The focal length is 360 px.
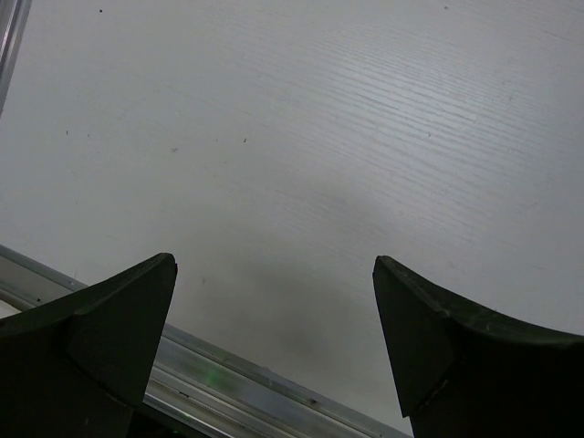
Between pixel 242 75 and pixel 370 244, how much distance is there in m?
0.155

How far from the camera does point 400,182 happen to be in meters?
0.252

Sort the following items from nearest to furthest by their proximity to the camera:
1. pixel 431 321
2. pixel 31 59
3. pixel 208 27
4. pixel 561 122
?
1. pixel 431 321
2. pixel 561 122
3. pixel 208 27
4. pixel 31 59

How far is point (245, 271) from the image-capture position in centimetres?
27.6

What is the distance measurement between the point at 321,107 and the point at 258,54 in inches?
2.38

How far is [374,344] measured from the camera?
26.6 cm

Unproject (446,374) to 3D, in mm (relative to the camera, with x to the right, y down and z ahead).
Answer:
(37, 35, 82)

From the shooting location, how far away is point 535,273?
0.244 metres

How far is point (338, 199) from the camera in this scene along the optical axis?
260 mm

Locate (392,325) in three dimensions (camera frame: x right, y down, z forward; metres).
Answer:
(0.037, 0.035, 0.122)

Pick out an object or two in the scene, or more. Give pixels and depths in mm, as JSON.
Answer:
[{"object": "metal rail", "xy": [238, 388], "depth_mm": 287}]

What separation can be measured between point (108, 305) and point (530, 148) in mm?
265

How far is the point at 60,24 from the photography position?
28.0 cm

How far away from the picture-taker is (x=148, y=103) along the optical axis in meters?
0.275

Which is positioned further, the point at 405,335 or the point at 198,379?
the point at 198,379

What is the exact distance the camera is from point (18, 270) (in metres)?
0.310

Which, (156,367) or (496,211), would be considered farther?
(156,367)

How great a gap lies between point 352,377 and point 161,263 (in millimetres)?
195
